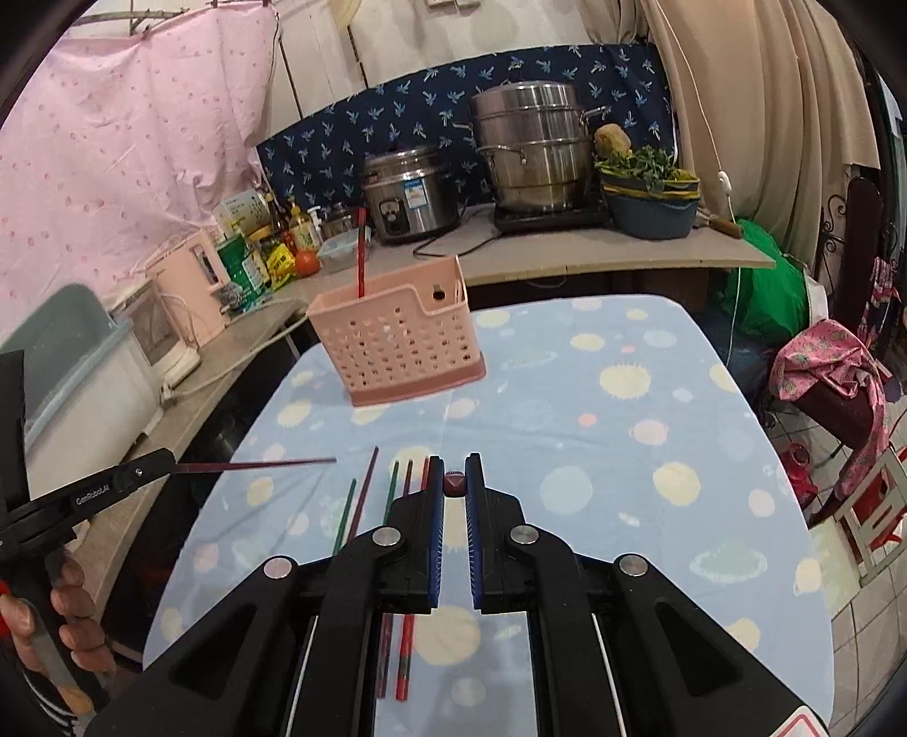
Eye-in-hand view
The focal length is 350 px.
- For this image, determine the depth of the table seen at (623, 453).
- 30.0 cm
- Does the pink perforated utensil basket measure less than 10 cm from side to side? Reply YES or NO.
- NO
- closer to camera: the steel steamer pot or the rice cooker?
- the steel steamer pot
